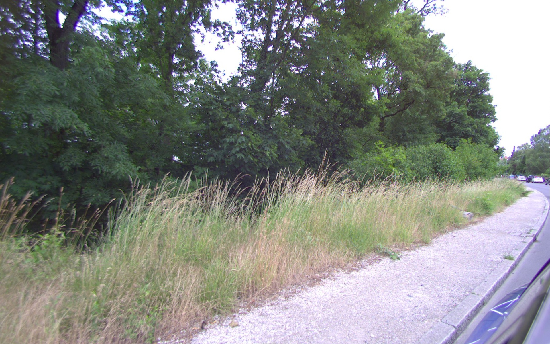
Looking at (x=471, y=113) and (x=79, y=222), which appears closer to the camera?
(x=79, y=222)

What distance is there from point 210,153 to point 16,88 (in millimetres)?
4586

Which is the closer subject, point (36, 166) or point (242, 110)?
point (36, 166)

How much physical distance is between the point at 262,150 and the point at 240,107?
6.67 feet

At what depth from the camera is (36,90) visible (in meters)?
4.72

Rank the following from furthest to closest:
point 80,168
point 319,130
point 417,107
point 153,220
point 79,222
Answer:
point 417,107
point 319,130
point 153,220
point 79,222
point 80,168

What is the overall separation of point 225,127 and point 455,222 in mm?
6845

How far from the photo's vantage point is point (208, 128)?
31.3 feet

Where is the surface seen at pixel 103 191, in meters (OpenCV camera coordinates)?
(-3.86, 0.49, 6.55)

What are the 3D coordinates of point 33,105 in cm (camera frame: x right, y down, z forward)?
(-391, -100, 468)

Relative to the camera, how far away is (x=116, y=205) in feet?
23.6

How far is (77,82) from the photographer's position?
5.37m

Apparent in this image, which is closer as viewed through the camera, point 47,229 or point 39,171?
point 39,171

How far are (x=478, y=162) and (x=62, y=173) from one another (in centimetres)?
2030

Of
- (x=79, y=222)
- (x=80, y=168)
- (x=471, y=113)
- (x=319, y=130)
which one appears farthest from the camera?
(x=471, y=113)

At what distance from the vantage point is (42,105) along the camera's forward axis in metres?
4.75

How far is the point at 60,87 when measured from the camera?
501 cm

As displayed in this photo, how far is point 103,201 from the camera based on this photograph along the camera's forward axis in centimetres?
652

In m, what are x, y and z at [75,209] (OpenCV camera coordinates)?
(-5.90, 1.19, 8.56)

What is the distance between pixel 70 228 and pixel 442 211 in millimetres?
9788

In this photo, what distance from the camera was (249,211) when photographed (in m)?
11.2

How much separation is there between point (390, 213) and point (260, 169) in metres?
4.94

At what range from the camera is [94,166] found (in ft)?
21.9
